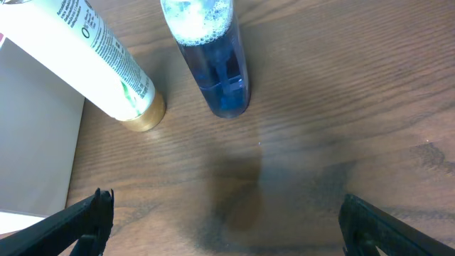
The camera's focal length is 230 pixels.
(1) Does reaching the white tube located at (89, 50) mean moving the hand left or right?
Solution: Left
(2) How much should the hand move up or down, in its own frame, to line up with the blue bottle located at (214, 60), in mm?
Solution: Up by 48mm
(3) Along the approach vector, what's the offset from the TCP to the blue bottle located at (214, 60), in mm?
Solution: 83mm
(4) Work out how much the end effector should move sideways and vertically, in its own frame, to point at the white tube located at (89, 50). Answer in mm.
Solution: Left by 87mm, then up by 55mm
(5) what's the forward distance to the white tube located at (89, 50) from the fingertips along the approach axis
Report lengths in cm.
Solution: 8.0cm
